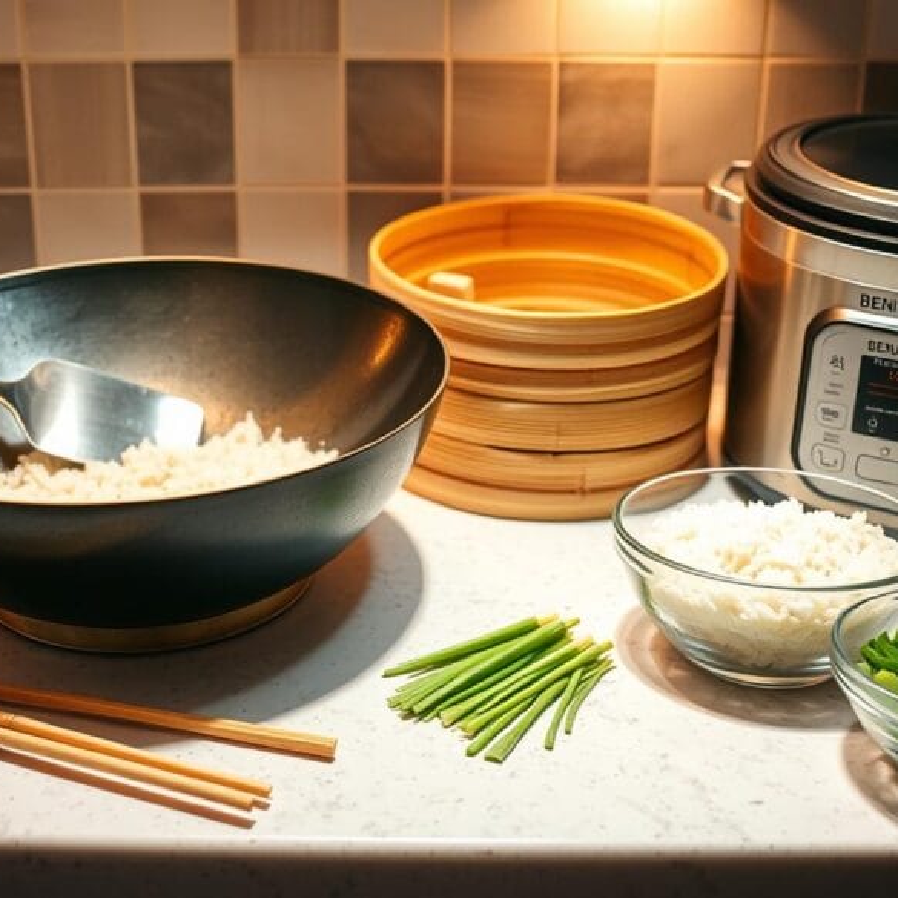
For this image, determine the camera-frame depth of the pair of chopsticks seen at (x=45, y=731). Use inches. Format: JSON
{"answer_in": 43.8}

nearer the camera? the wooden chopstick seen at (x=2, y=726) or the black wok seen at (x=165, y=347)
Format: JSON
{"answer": "wooden chopstick"}

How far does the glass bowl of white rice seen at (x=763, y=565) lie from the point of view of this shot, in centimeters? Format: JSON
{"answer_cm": 117.5}

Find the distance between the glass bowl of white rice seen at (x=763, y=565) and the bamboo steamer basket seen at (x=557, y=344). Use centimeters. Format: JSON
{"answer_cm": 18.2}

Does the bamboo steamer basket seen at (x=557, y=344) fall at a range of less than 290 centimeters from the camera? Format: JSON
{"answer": true}

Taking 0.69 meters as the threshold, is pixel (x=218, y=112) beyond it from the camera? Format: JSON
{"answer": true}

